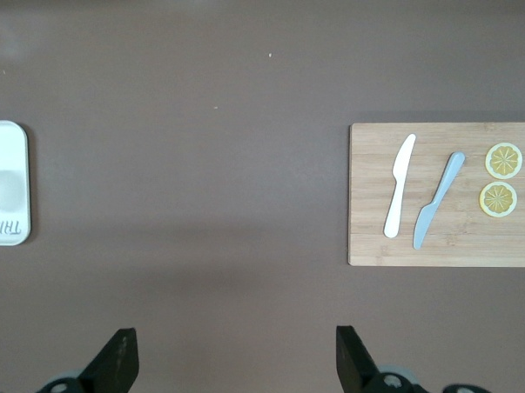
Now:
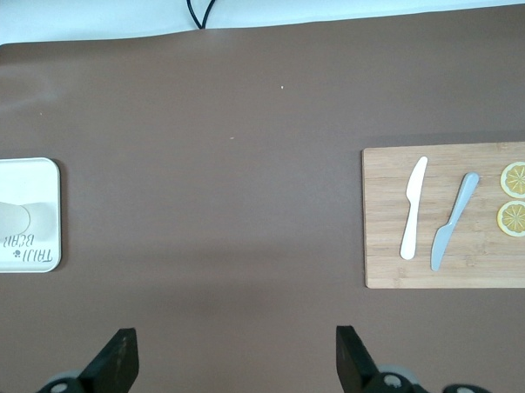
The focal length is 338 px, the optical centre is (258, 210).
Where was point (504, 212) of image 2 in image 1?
[486, 193]
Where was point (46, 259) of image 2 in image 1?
[14, 231]
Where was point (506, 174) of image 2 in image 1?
[491, 154]
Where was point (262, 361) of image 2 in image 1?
[242, 337]
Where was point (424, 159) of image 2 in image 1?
[412, 137]
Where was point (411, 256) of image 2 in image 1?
[394, 235]
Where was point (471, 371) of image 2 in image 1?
[445, 346]
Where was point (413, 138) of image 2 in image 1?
[402, 115]
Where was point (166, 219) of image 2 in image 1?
[145, 191]
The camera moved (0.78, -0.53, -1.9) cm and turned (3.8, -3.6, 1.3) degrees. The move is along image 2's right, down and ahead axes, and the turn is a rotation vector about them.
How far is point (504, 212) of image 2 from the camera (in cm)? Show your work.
Same point in image 1: (486, 193)
Lens distortion: small
With the camera's turn undone = (486, 193) rotated by (-3.8, 3.6, -1.3) degrees = (518, 210)
Parallax in x = 518 - 504 = 14 px
Pixels from centre = 518 - 258 = 260 px
Depth = (focal length * move right - pixels from centre * move ahead) / parallax = (338 * 0.78 - 260 * (-1.9)) / 14 = (263.64 - (-494)) / 14 = 757.64 / 14 = 54.1 cm
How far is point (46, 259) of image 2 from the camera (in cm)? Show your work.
Same point in image 1: (14, 231)
Lens distortion: small
With the camera's turn undone = (14, 231) rotated by (-3.8, 3.6, -1.3) degrees = (44, 257)
Parallax in x = 44 - 46 = -2 px, too small to triangulate
Depth ~ 64.4 cm
